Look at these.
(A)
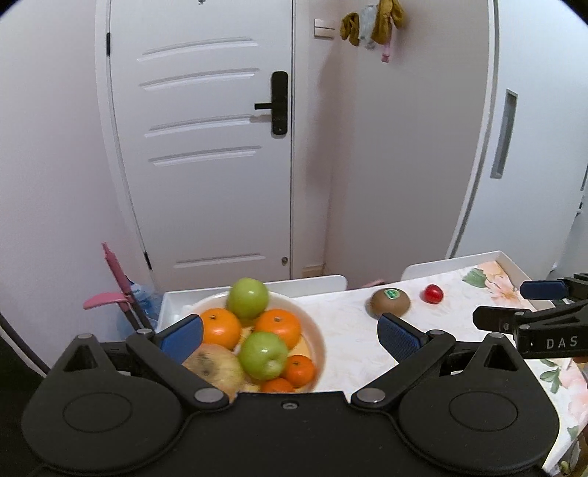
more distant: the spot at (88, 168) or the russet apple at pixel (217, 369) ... spot at (88, 168)
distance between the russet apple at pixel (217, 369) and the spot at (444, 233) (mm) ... 526
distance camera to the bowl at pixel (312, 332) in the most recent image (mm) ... 327
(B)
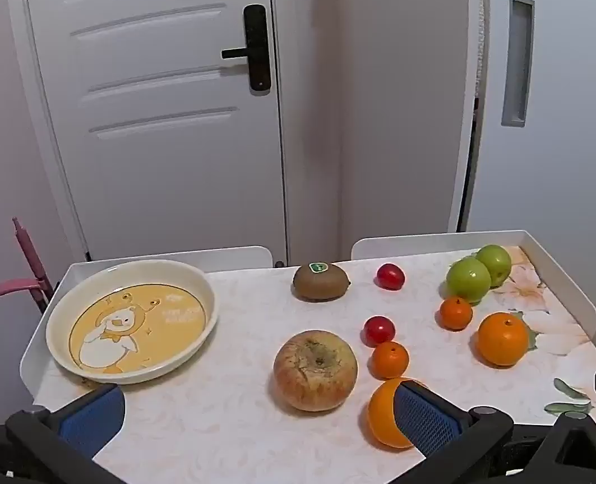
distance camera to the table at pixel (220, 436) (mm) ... 323
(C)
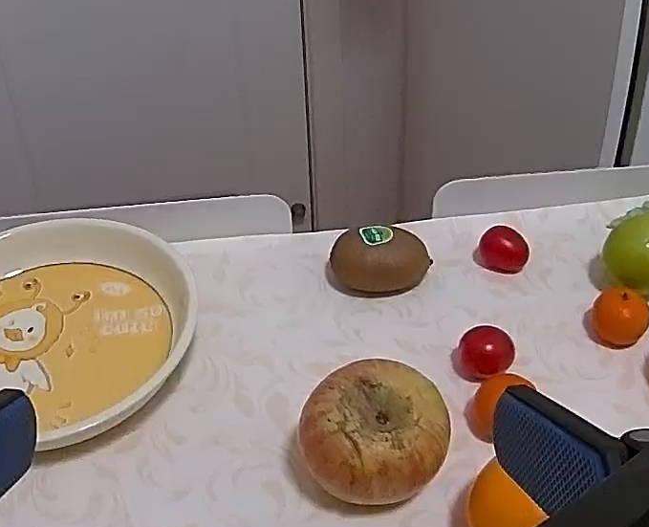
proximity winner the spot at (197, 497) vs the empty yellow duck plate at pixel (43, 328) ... spot at (197, 497)
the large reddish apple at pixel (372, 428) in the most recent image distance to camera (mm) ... 309
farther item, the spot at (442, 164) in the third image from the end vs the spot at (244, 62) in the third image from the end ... spot at (244, 62) in the third image from the end
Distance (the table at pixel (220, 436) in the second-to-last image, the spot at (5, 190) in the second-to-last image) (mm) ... 1045
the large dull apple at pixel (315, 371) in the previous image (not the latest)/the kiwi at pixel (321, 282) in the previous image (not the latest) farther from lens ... kiwi
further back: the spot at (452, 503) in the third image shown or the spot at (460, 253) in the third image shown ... spot at (460, 253) in the third image shown
